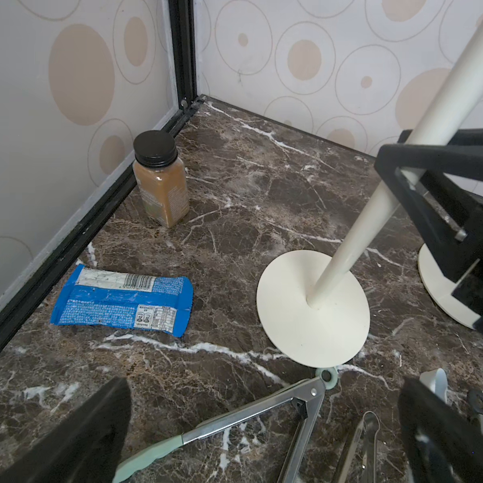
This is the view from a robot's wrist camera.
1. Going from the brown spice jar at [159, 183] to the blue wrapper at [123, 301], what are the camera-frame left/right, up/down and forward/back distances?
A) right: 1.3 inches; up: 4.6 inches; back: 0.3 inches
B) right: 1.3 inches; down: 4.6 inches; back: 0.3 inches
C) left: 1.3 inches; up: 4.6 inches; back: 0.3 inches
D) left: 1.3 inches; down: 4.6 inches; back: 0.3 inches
D)
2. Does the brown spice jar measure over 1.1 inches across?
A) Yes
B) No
A)
